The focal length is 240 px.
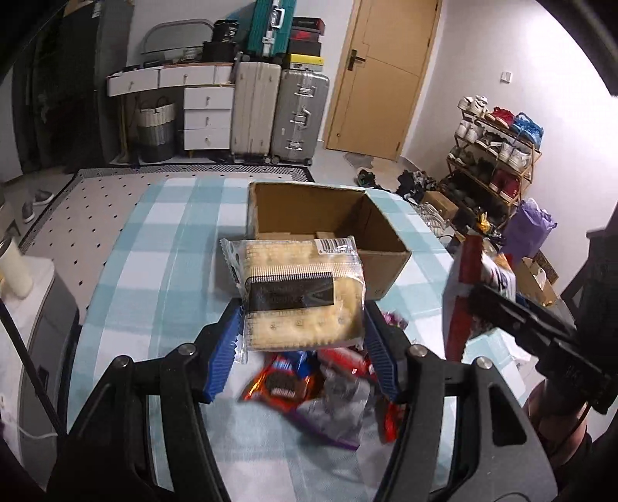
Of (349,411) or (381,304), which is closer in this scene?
(349,411)

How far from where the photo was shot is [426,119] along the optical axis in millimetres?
2013

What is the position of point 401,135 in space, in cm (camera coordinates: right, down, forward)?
(108.3, -117.6, 227.4)

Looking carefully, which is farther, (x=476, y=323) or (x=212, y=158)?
(x=212, y=158)

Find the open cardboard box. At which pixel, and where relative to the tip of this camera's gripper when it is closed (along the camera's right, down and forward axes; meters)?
(325, 231), offset (0.042, -0.055, 0.310)

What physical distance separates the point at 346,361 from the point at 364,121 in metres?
2.38

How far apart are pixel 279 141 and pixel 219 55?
802 mm

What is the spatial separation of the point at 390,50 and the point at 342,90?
2.289 ft

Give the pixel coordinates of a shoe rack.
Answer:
(489, 155)

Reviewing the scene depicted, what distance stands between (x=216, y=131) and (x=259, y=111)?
1.112ft

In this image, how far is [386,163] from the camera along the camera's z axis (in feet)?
7.63

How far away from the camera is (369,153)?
2.37m

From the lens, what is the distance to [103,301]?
0.25 meters

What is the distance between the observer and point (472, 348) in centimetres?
29.8

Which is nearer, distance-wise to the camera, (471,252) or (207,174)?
(471,252)

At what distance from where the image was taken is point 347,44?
1536mm

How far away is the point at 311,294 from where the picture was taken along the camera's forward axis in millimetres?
114

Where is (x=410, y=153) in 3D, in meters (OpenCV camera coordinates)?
(1.205, -0.989, 2.331)

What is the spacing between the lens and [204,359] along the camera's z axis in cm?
7.3

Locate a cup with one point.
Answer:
(16,266)
